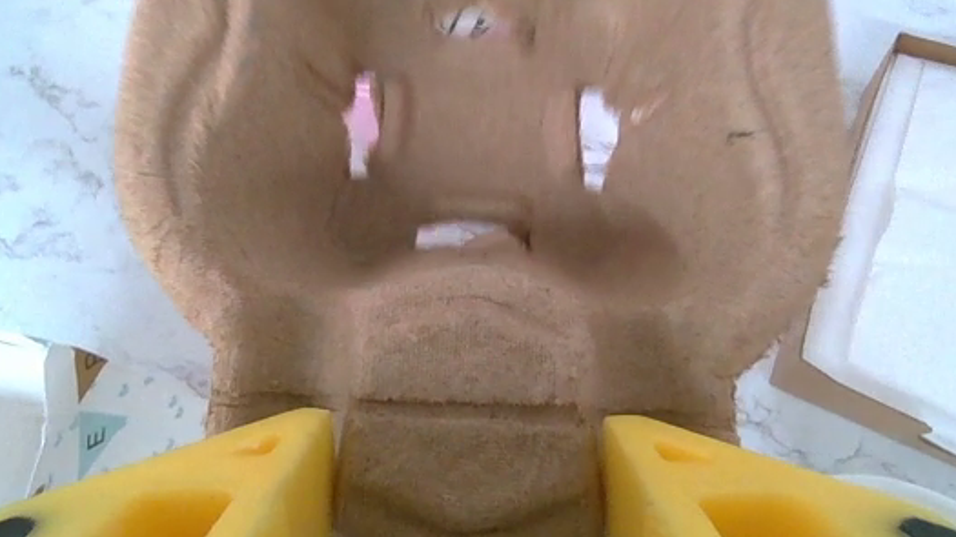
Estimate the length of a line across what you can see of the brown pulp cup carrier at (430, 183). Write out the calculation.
Physical size ≈ 9.9 cm
Edge pixels: (117, 183), (847, 183)
Apparent size = 847 − 117 = 730 px
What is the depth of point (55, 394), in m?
0.158
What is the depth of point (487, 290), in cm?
9.4
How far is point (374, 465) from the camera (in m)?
0.087
